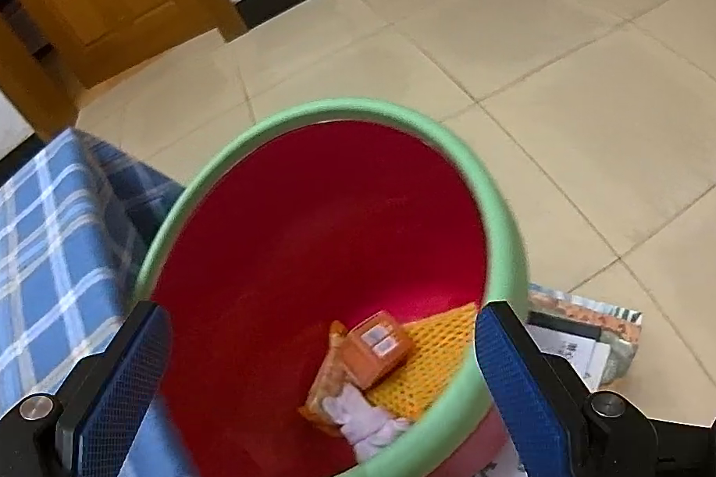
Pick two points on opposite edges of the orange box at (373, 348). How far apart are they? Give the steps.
True size ~ 5.0 cm
Edge pixels: (357, 326), (390, 371)
Size in pixels = sqrt((390 - 357)**2 + (371 - 326)**2) = 56 px
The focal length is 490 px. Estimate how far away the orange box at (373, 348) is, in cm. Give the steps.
Distance = focal length * true size / size in pixels = 490 * 5.0 / 56 = 43.8 cm
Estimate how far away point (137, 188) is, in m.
0.50
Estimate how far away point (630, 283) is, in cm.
63.3
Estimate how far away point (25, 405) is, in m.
0.07
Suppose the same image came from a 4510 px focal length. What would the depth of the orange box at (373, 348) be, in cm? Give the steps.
Distance = focal length * true size / size in pixels = 4510 * 5.0 / 56 = 402.7 cm
